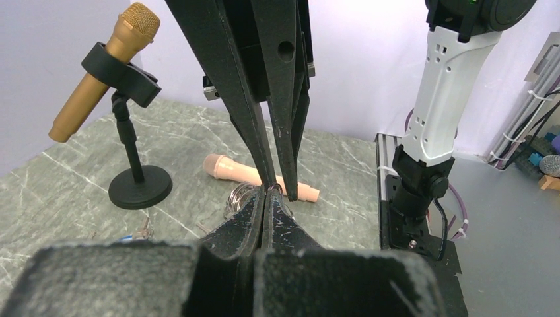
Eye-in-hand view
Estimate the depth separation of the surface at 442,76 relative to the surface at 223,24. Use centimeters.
23 centimetres
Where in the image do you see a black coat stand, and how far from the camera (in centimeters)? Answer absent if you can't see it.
absent
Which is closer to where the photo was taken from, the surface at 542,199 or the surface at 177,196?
the surface at 177,196
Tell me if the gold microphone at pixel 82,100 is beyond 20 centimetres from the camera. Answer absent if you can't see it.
yes
